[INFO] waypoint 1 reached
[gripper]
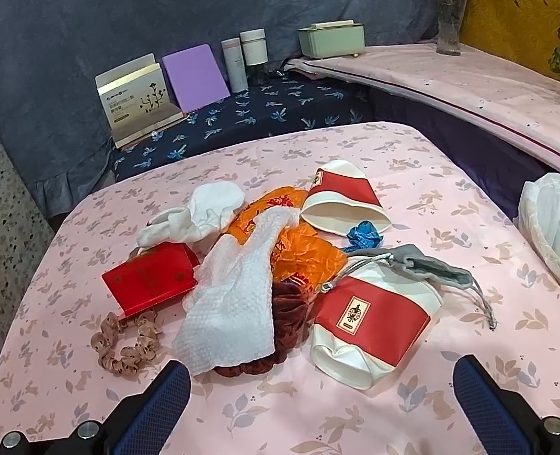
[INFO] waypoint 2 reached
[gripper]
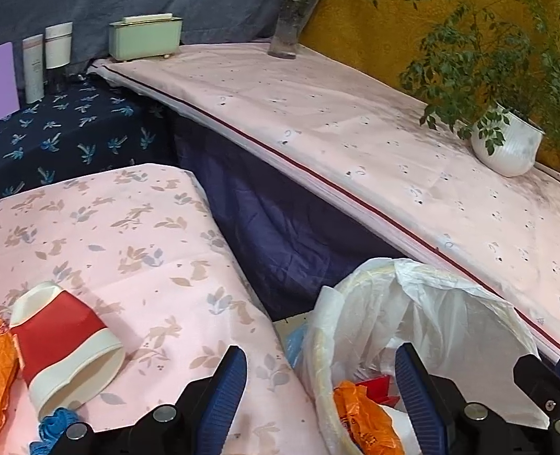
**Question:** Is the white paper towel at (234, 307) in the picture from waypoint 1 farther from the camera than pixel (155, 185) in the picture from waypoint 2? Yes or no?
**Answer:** no

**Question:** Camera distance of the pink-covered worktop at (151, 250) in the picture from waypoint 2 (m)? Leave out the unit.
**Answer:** 0.290

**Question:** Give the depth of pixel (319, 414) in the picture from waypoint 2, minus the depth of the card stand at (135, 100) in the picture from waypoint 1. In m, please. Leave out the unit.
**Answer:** -0.685

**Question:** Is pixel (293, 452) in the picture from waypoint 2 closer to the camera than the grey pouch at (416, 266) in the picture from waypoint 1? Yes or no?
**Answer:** yes

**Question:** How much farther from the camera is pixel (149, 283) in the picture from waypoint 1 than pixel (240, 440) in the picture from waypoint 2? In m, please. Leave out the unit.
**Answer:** 0.120

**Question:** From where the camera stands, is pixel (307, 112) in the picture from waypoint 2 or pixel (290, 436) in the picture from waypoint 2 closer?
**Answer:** pixel (290, 436) in the picture from waypoint 2

